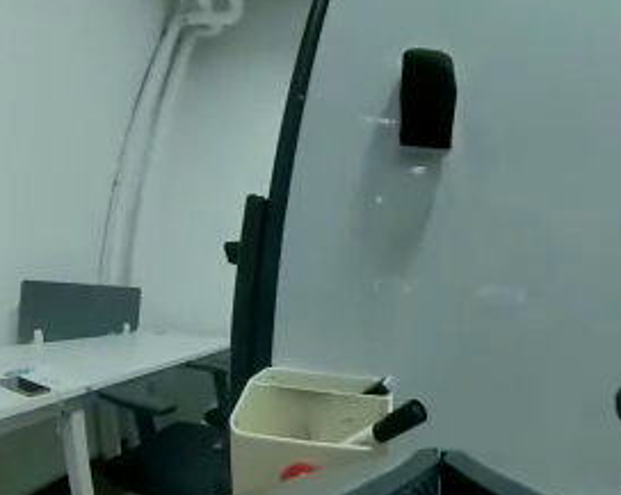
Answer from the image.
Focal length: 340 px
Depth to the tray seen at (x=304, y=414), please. Maybe 0.278m.
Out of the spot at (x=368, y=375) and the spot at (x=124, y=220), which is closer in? The spot at (x=368, y=375) is the nearer one.
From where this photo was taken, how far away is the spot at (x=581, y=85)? Roughly 0.319m from the viewpoint.
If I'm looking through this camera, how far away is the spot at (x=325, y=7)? It's roughly 0.392m from the lens.
